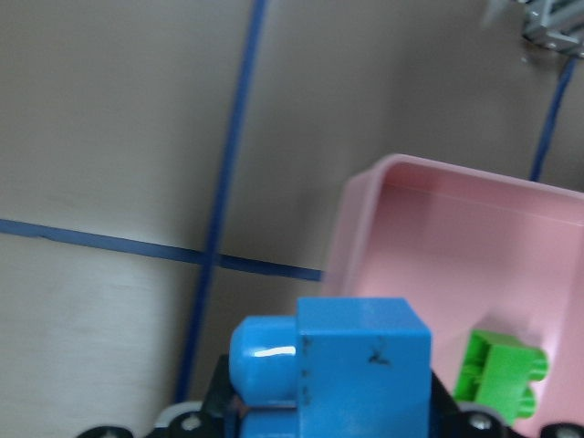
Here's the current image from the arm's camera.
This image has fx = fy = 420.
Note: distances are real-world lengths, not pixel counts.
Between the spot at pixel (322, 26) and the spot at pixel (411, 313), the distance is 222 mm.
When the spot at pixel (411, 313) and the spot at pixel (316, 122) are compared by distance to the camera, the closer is the spot at pixel (411, 313).
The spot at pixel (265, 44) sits 281 mm from the camera.
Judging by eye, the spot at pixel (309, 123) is 289 mm from the camera.
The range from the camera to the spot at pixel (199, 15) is 274 mm.
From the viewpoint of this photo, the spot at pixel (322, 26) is 283 mm away.
